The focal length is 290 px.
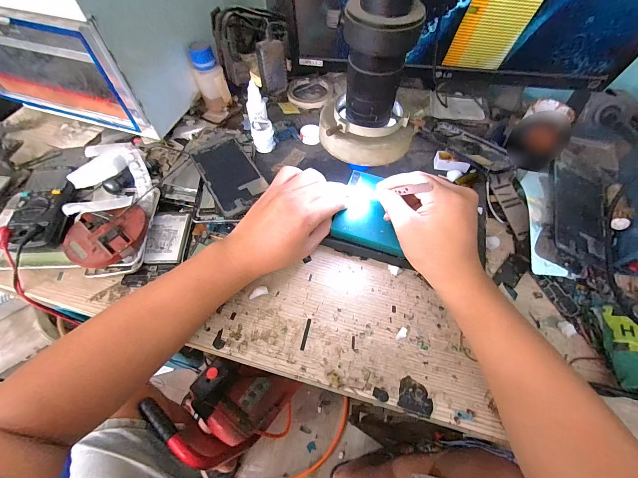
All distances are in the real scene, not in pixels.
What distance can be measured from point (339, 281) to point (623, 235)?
1.194 ft

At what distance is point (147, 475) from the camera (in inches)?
17.68

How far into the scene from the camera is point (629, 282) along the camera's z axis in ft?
1.195

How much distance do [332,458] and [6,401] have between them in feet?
2.844

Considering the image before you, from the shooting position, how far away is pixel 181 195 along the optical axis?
425 mm

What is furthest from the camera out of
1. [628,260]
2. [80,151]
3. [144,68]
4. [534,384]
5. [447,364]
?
[80,151]

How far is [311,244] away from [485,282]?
18.4 cm

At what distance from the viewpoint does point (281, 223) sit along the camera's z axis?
31.0cm

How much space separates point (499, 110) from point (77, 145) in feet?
2.408

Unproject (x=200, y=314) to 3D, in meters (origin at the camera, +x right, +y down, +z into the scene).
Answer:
(-0.128, 0.081, 0.313)

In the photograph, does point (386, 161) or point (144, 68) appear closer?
point (386, 161)

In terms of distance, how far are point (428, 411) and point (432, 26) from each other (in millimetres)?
497

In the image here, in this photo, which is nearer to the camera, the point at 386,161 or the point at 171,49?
the point at 386,161

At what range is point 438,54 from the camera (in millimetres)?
446

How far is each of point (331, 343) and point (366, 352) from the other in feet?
0.131

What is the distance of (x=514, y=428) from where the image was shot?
258 millimetres

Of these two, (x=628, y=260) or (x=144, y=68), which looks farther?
(x=144, y=68)

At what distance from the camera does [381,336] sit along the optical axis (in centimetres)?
33.2

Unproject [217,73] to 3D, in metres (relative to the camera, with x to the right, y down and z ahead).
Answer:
(-0.174, -0.285, 0.499)

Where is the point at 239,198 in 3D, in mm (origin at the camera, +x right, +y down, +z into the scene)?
(-106, -54, 388)

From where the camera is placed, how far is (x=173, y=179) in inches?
17.22

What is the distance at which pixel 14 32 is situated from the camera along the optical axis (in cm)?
34.8

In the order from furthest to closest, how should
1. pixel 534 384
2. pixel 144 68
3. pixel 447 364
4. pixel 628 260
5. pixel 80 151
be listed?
pixel 80 151 > pixel 144 68 > pixel 628 260 > pixel 447 364 > pixel 534 384
